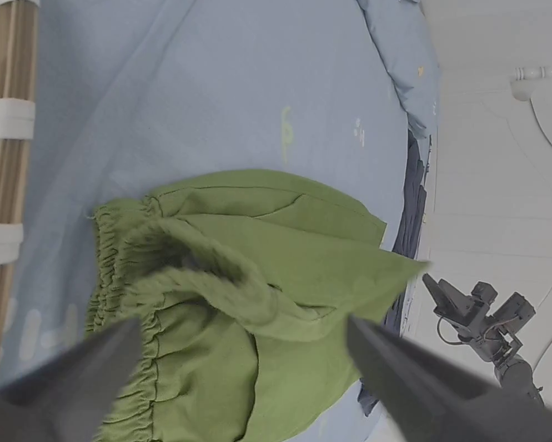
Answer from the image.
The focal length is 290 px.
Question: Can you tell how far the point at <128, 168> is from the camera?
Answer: 13.4 centimeters.

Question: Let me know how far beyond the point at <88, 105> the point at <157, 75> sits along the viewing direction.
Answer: 3.0 centimeters.

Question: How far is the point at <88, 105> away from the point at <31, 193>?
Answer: 4.8 centimeters.

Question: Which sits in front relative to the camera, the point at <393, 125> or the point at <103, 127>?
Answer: The point at <103, 127>.

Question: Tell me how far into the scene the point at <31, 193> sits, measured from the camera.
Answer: 9.5 centimeters.

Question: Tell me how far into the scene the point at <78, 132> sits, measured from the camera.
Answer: 10.8 centimeters.

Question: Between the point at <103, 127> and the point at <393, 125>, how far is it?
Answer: 60.1 centimeters.

